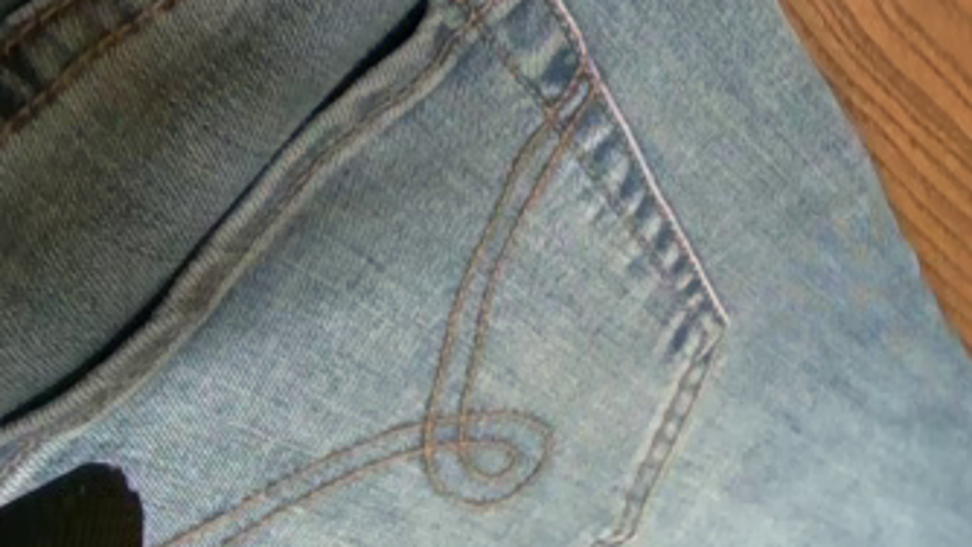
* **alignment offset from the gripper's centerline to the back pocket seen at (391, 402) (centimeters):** left: 4.0 / down: 5.1
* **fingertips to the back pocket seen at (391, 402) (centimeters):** 10.5
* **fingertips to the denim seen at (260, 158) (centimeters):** 9.2
